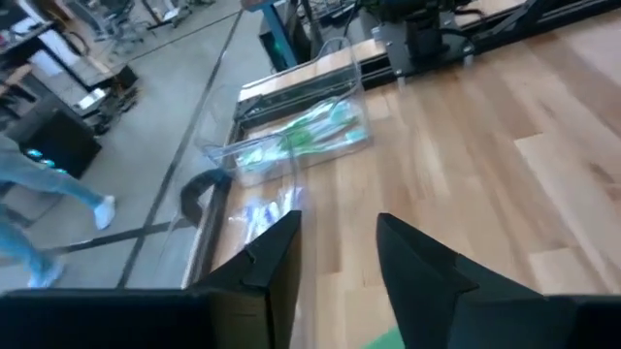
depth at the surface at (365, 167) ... 44.0cm
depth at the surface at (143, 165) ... 256.0cm
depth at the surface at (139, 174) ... 247.7cm
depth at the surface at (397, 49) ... 55.9cm
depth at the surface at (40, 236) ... 242.2cm
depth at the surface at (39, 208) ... 273.8cm
